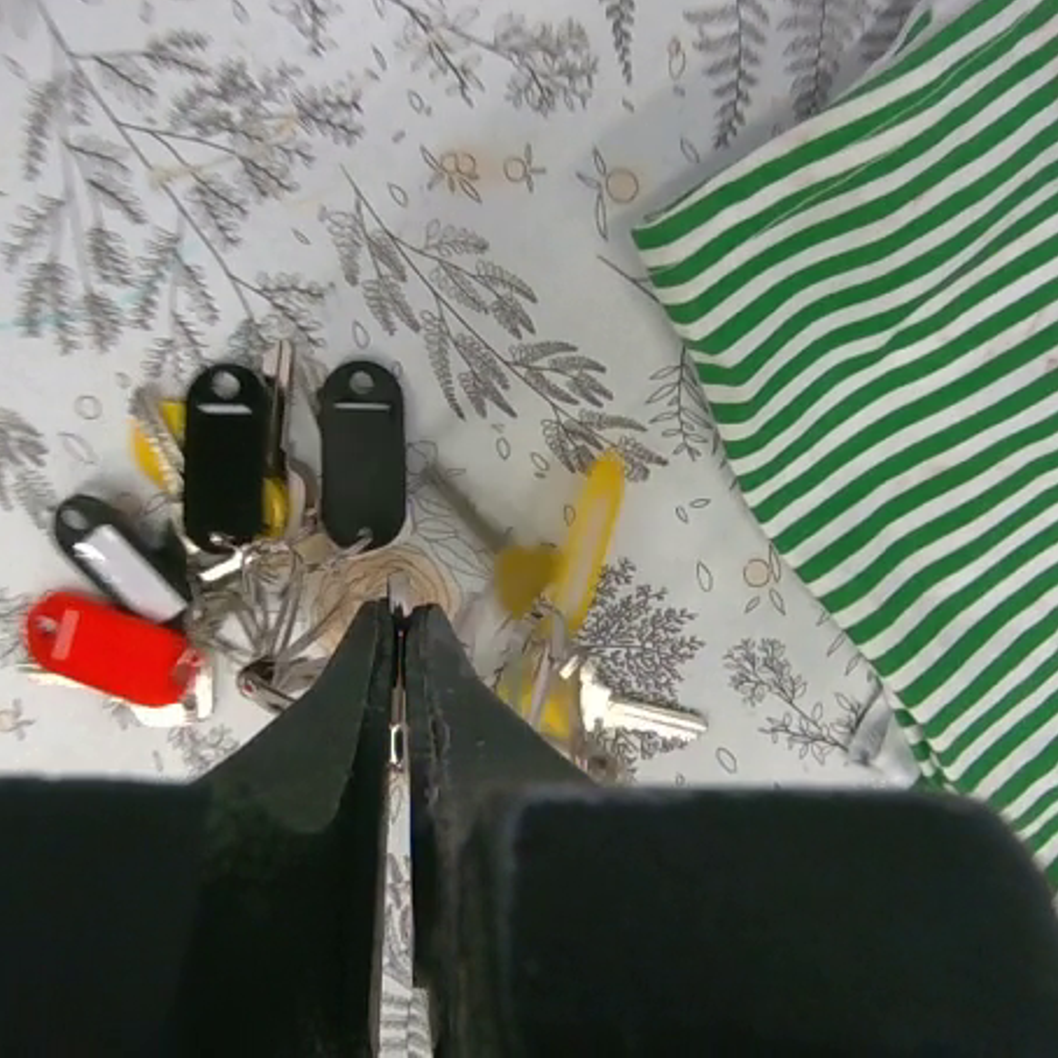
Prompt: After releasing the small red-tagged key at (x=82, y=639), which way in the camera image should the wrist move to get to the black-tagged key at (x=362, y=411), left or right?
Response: Right

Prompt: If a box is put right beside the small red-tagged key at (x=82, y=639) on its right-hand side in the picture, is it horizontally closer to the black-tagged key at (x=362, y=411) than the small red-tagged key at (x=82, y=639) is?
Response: Yes

